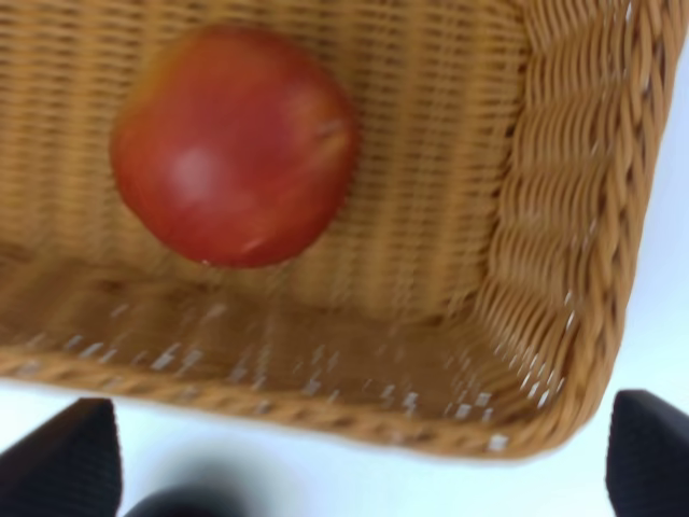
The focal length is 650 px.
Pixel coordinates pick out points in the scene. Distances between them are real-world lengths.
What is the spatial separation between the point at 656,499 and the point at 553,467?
192 mm

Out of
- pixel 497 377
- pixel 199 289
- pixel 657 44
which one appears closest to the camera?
pixel 657 44

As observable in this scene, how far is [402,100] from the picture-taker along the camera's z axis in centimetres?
25.3

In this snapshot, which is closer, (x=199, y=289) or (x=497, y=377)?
(x=497, y=377)

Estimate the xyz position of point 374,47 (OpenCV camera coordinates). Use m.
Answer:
(0.012, -0.083, 0.251)

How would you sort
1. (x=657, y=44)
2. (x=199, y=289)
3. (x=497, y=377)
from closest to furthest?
(x=657, y=44), (x=497, y=377), (x=199, y=289)

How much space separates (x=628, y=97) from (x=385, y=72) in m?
0.092

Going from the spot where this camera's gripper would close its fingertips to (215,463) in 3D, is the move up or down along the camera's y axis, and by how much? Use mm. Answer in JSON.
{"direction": "down", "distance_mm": 57}

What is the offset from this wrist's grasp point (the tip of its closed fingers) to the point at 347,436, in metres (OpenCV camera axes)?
(-0.003, 0.024, 0.084)

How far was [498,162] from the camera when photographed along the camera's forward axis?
0.255 metres

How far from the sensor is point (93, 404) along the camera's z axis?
0.112m

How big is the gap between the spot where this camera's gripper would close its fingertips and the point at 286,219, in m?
0.105

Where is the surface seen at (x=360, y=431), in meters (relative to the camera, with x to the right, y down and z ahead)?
(0.006, 0.052, 0.202)

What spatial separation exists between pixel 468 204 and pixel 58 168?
0.538 ft

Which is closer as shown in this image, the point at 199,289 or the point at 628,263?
the point at 628,263

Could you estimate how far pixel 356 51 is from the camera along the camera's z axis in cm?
25.1

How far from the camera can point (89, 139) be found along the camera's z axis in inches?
10.21

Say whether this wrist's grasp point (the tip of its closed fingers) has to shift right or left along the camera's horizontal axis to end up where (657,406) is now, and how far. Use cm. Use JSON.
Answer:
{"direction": "right", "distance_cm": 4.7}

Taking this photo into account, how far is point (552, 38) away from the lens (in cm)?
23.9

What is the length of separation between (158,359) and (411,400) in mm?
84

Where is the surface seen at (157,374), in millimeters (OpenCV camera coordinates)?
(-59, 35, 207)

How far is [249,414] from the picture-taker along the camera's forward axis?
203 mm

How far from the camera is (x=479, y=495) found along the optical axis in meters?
0.285

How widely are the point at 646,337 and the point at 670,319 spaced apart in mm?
12

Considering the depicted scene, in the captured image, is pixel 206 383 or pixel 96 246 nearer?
pixel 206 383

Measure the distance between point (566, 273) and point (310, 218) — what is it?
0.086m

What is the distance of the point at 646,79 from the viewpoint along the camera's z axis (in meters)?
0.193
